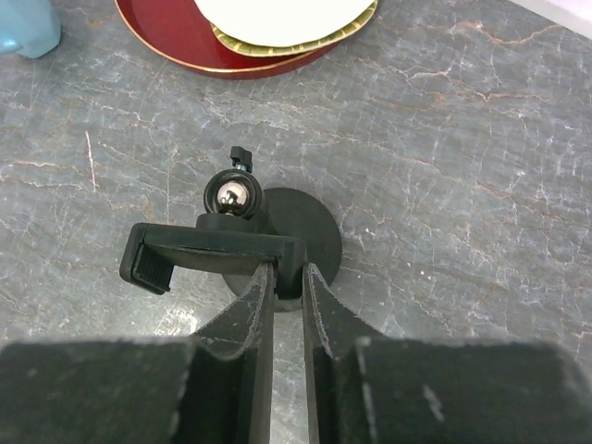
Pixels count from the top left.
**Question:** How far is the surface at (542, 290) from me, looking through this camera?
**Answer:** 30.7 cm

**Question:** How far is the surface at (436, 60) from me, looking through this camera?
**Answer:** 36.3 cm

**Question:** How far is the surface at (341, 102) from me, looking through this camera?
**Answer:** 36.1 cm

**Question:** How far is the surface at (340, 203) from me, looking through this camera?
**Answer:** 33.8 cm

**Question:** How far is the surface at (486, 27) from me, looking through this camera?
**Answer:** 36.6 cm

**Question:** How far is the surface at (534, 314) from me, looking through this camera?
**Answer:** 30.3 cm

